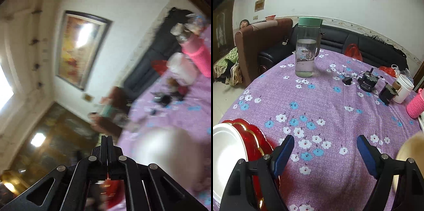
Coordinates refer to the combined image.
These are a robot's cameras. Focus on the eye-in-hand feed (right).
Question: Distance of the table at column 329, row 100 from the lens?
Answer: 11.4 in

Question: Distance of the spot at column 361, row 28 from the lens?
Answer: 41.5 in

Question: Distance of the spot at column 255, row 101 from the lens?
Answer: 9.6 in

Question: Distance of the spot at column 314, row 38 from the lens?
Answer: 9.9 in

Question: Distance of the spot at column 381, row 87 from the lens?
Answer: 14.8 in

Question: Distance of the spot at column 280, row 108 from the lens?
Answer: 9.7 in

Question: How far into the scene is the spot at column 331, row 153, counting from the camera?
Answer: 7.6 in

